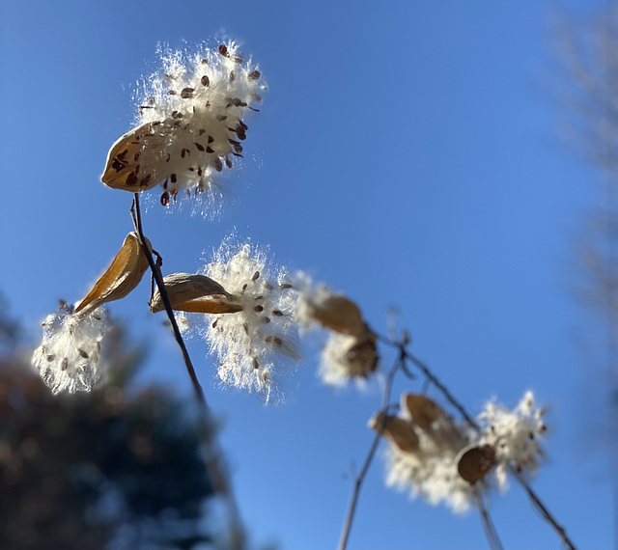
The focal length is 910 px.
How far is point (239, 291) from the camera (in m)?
0.819
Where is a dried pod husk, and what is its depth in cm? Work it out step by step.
Pixel: (194, 295)
Endpoints: (154, 290), (241, 307)
Size in the image = √((241 − 154)² + (307 − 290)²) = 89 px
Physical size ≈ 7.5 cm
Distance = focal length × physical size ÷ size in the image = 910 × 7.5 ÷ 89 = 76.7 cm
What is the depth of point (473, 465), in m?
1.004
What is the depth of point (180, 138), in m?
0.751
